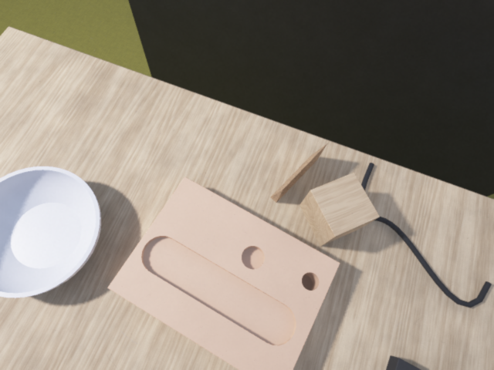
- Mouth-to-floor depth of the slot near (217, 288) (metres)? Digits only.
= 0.007
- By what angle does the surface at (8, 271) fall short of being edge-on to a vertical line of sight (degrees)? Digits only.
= 52
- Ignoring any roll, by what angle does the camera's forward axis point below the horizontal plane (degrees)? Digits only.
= 69
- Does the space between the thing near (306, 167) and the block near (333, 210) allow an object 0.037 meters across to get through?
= no
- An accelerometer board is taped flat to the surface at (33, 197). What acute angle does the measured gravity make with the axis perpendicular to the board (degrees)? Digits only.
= 35
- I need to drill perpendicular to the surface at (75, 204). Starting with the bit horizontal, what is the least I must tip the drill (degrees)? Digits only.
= 58
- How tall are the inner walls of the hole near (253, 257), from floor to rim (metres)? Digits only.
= 0.010
